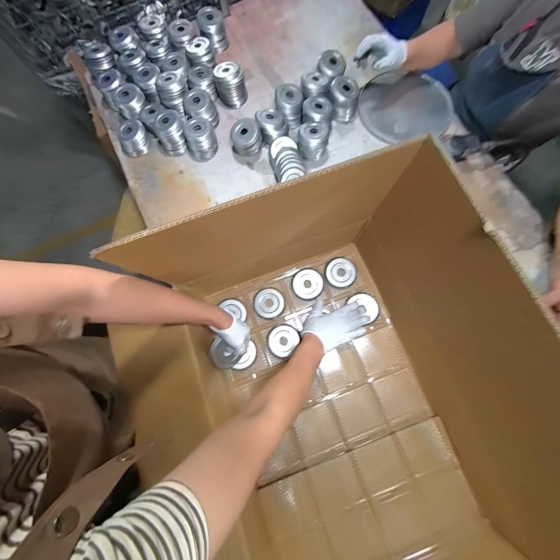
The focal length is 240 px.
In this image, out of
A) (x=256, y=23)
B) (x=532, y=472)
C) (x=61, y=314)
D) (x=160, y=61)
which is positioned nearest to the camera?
(x=61, y=314)

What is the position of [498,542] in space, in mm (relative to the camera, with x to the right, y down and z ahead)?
(423, 509, 459)

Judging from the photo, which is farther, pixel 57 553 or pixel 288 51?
pixel 288 51

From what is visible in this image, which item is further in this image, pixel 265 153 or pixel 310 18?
pixel 310 18

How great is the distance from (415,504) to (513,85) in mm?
1091

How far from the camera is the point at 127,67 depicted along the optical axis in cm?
76.9

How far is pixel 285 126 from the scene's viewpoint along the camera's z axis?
71.1cm

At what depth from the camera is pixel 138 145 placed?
745 millimetres

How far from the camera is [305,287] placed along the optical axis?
0.615m

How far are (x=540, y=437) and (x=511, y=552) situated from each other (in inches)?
8.50

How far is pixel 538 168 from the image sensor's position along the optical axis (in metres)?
1.508

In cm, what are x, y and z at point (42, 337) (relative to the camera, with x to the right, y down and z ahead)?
(-25.8, 6.3, 25.7)

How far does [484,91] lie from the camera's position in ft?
2.186

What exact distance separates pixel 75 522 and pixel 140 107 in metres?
0.975

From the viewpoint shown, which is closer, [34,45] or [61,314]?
[61,314]

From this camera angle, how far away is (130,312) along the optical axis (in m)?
0.350

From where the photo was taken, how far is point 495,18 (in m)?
0.630

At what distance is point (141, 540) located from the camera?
0.173 m

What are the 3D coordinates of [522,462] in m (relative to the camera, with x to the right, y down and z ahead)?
(0.440, 0.331, 0.429)

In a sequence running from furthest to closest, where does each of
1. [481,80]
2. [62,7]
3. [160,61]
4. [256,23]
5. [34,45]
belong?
[62,7], [34,45], [256,23], [160,61], [481,80]

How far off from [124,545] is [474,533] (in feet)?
2.249

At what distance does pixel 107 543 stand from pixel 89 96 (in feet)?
4.260

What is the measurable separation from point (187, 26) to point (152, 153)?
0.443 m
